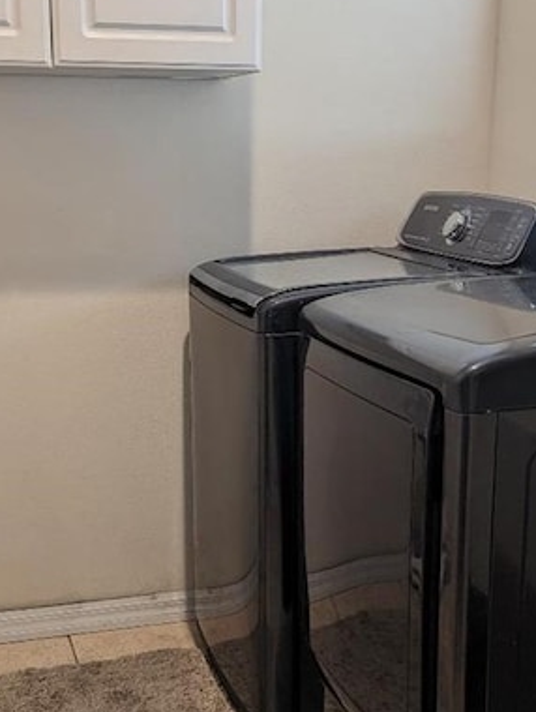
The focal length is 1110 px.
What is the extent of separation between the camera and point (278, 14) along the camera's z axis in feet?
9.24

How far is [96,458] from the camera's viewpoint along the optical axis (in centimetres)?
285

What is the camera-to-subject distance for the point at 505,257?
233 centimetres

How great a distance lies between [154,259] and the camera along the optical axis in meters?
2.80

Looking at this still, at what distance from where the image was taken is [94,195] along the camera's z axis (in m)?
2.74

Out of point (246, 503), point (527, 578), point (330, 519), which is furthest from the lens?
point (246, 503)

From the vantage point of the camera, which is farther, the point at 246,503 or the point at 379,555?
the point at 246,503

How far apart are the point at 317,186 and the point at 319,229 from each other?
11 centimetres

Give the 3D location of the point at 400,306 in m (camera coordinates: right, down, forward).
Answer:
(0.22, -0.08, 1.86)

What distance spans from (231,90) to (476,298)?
1.15m

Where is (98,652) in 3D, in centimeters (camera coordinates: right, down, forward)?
(-43, 76, 278)

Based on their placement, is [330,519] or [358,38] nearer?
[330,519]

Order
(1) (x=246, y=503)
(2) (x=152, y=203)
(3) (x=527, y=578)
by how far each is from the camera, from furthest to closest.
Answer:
(2) (x=152, y=203) > (1) (x=246, y=503) > (3) (x=527, y=578)

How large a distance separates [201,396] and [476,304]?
3.10 feet

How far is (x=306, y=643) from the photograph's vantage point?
223 centimetres

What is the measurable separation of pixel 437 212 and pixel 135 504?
1066 mm

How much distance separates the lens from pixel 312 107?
2.88m

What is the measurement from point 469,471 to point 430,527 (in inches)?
4.9

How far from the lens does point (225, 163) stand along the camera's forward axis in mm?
2825

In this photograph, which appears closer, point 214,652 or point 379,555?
point 379,555

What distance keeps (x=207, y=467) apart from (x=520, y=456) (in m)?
1.22

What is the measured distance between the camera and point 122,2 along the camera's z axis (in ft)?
7.79

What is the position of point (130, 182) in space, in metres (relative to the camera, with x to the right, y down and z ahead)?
(-0.34, -0.42, 2.75)
